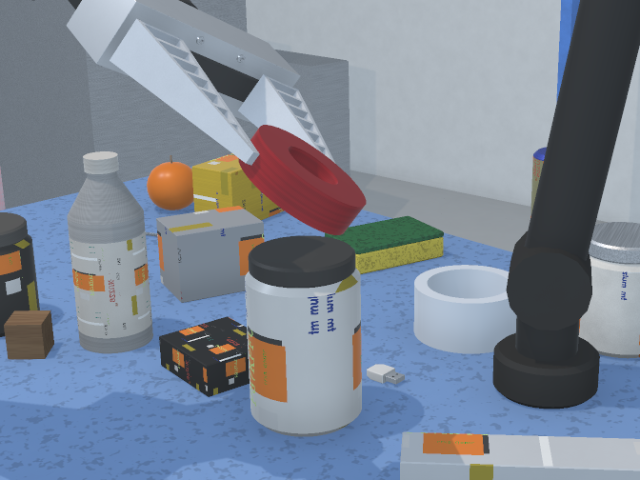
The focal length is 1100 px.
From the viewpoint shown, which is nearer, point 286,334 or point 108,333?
point 286,334

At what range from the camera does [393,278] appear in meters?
1.160

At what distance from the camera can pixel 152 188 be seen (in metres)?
1.388

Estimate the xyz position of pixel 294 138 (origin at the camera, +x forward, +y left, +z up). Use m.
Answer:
(0.599, 0.014, 0.055)

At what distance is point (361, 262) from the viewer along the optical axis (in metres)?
1.167

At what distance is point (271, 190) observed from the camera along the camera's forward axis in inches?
21.63

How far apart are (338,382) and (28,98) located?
78.03 inches

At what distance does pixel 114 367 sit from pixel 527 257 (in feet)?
1.227

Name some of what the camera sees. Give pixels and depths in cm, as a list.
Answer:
- box (207,251): 110.3 cm
- bottle (109,261): 96.7 cm
- jar (304,335): 80.6 cm

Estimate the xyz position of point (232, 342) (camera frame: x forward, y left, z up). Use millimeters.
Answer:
(940, 74, -87)

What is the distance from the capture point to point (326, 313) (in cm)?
80.4

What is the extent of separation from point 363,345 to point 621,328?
22.7 cm

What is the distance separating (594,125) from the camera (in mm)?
809

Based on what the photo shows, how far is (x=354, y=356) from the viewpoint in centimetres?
83.6

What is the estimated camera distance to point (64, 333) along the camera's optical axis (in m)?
1.040

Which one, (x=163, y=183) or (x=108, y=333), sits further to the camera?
(x=163, y=183)

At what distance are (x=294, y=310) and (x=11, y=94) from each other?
6.751ft
